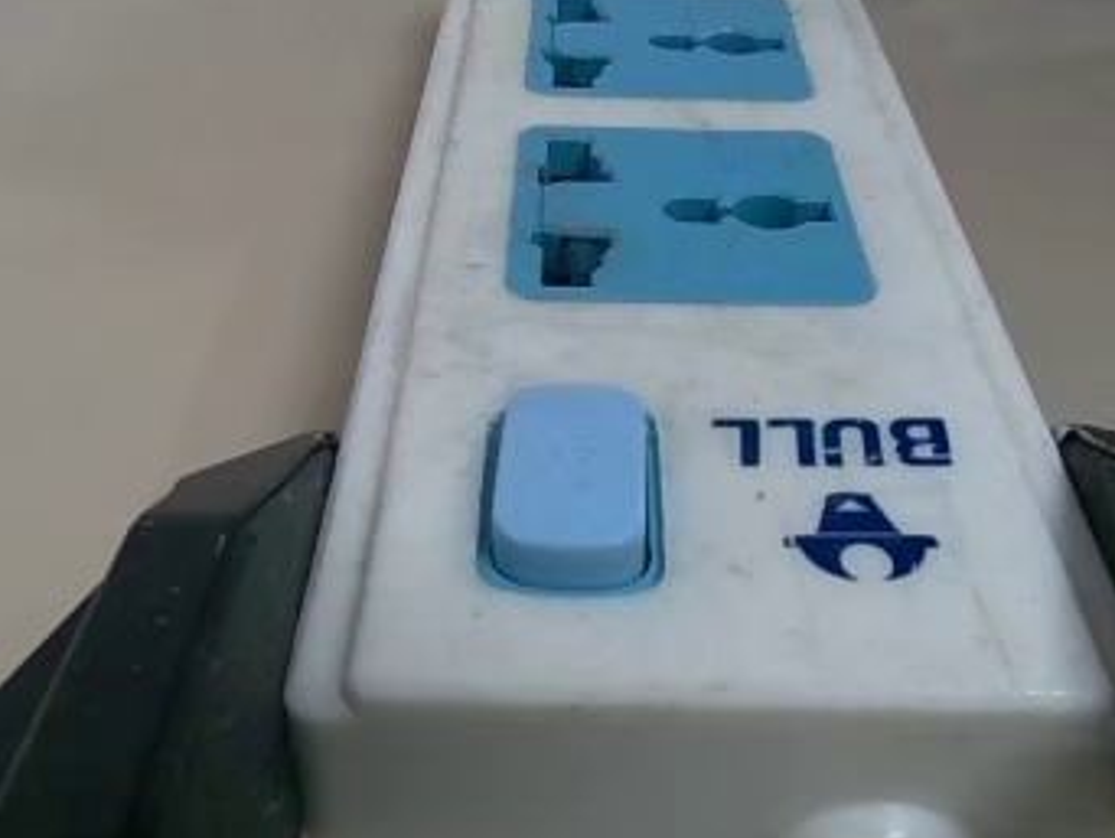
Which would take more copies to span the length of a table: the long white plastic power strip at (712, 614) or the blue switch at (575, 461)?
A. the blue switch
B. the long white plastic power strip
A. the blue switch
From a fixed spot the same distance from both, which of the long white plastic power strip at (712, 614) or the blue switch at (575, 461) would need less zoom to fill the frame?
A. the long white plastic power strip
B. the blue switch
A. the long white plastic power strip
